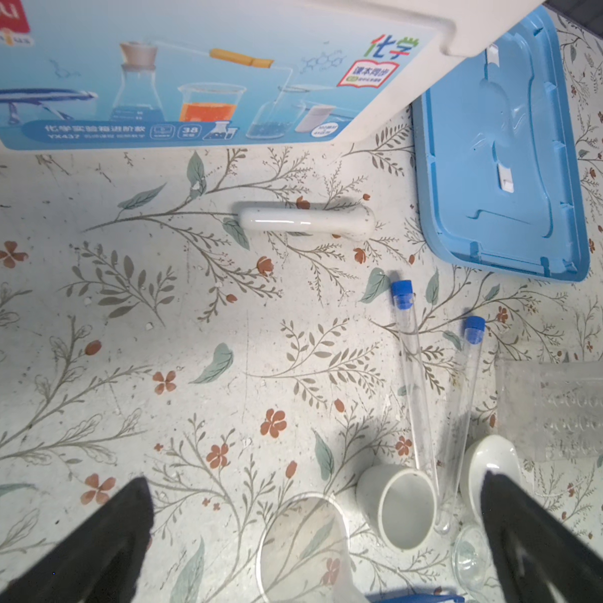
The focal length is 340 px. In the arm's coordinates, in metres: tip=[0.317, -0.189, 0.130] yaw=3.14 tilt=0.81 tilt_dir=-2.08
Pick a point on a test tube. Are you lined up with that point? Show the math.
Test tube: at (459, 405)
Where the gripper would land if lowered vertically: (222, 438)
Gap right in the picture ≈ 0.190 m
Gap up in the picture ≈ 0.010 m
Picture right, in the arm's axes = (cos(yaw), sin(yaw)) = (cos(3.14), sin(3.14)) = (-1.000, 0.002)
Picture up, in the arm's axes = (-sin(yaw), cos(yaw)) = (-0.002, -1.000)
Move = gap right * picture right + gap up * picture up = 0.190 * (-1.000, 0.002) + 0.010 * (-0.002, -1.000) = (-0.190, -0.010) m
Goal = tip + move = (0.317, -0.189) + (-0.190, -0.010) = (0.127, -0.199) m
Distance to move = sqrt((-0.190)^2 + (-0.010)^2) = 0.190 m
Lined up (within 0.02 m)? 0.190 >= 0.02, so no
